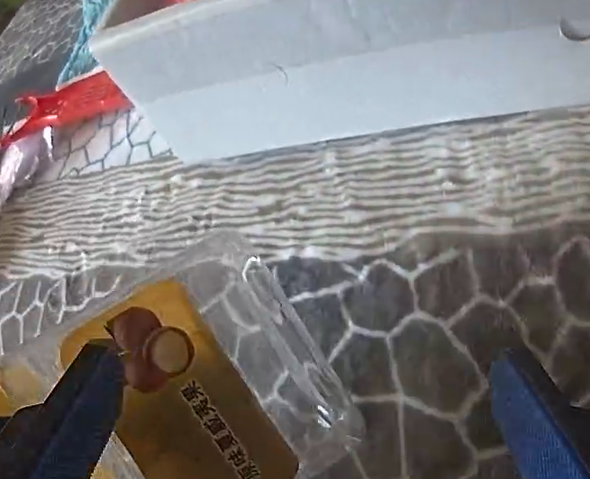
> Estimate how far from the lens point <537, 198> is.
9.0 in
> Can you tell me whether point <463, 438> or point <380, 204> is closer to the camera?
point <463, 438>
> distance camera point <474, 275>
8.8 in
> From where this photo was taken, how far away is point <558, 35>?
8.1 in
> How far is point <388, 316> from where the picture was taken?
9.2 in
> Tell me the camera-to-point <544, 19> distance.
7.8 in
